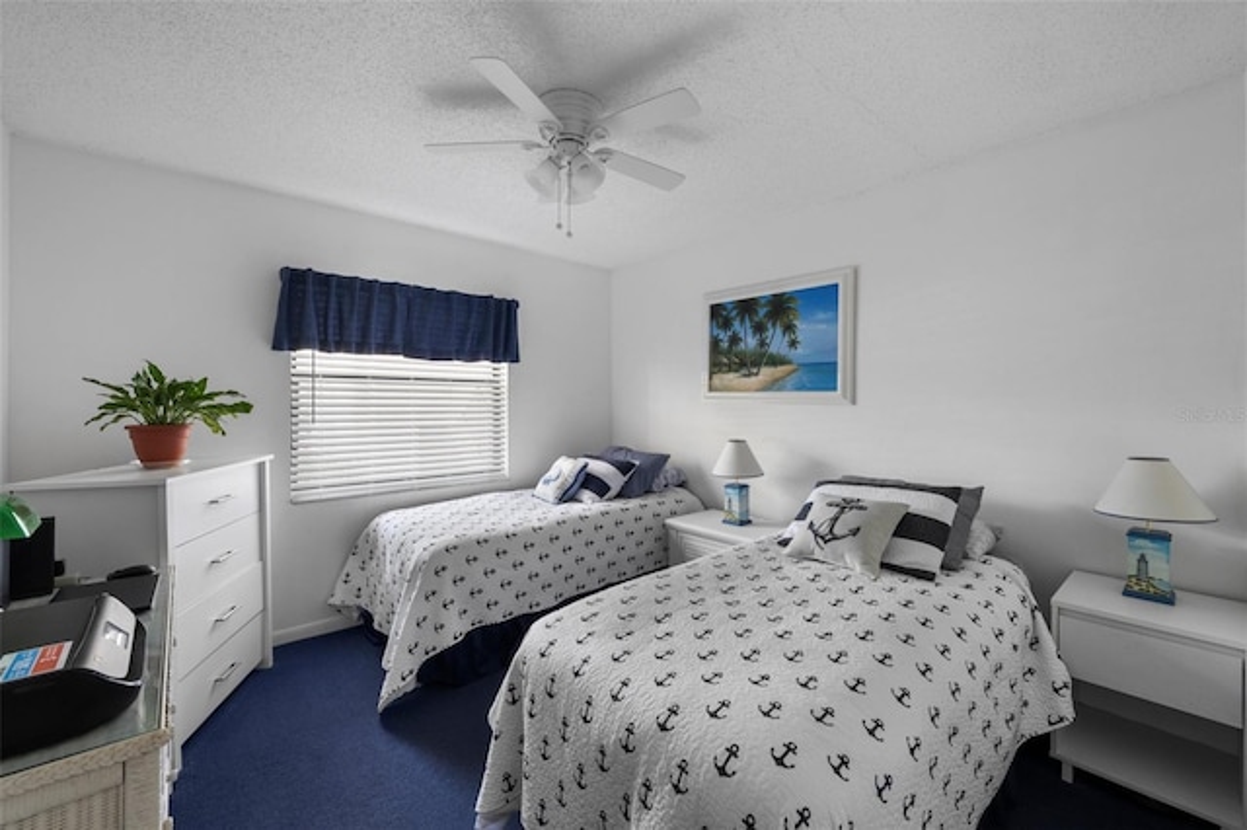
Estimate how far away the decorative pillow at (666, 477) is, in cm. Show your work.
Edges: (653, 482), (686, 481)
Actual size ≈ 23.2 cm
Size in the image = √((686 - 653)² + (482 - 481)²) = 33 px
Focal length ≈ 510 px
Depth = focal length × actual size / size in the image = 510 × 23.2 / 33 = 358.5 cm
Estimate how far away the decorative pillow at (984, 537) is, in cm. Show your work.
Edges: (979, 519), (979, 560)
Actual size ≈ 17.3 cm
Size in the image = 560 - 519 = 41 px
Depth = focal length × actual size / size in the image = 510 × 17.3 / 41 = 215.2 cm
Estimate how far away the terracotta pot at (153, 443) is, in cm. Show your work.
Edges: (124, 429), (191, 429)
Actual size ≈ 27.1 cm
Size in the image = 191 - 124 = 67 px
Depth = focal length × actual size / size in the image = 510 × 27.1 / 67 = 206.3 cm
